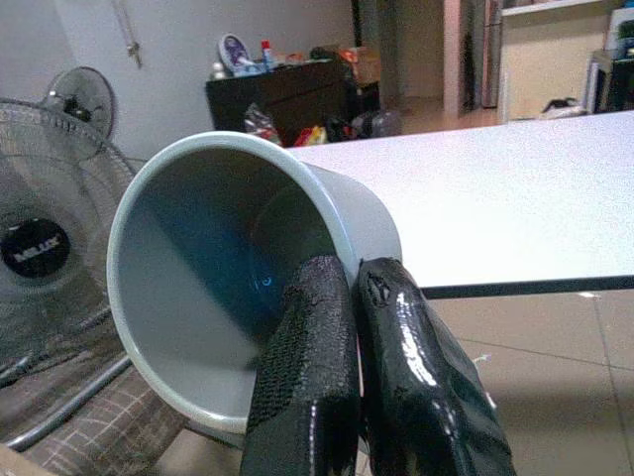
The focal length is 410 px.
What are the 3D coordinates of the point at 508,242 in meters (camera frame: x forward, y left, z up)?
(0.442, -0.207, -0.006)

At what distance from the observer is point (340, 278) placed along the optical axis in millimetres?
81

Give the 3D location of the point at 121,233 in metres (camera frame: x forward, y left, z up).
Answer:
(0.109, 0.054, 0.001)

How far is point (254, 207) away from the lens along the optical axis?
0.157m

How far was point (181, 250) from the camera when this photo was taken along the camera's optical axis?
0.132 meters

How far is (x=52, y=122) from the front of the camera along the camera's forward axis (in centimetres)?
58.8

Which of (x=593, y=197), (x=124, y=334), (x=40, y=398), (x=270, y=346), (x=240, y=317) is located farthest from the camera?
(x=40, y=398)

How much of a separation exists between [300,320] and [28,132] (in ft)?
2.248

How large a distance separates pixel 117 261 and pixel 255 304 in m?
0.068

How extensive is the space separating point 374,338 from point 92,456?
739mm

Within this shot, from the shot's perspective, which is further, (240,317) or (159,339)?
(240,317)

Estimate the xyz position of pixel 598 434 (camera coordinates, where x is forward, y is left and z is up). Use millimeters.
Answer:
(847, -589, -417)

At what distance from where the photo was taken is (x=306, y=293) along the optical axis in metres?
0.075

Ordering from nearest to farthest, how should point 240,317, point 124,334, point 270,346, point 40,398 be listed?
point 270,346 < point 124,334 < point 240,317 < point 40,398

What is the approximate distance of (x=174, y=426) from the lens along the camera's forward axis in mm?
744

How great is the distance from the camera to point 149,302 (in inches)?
4.61

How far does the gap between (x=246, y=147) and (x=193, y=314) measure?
0.066 m

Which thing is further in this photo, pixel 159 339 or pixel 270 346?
pixel 159 339

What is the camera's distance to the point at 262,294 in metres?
0.171

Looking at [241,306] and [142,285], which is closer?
[142,285]

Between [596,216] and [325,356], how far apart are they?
516 millimetres

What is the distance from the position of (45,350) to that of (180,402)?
2.394 feet

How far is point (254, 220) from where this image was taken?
16.1cm
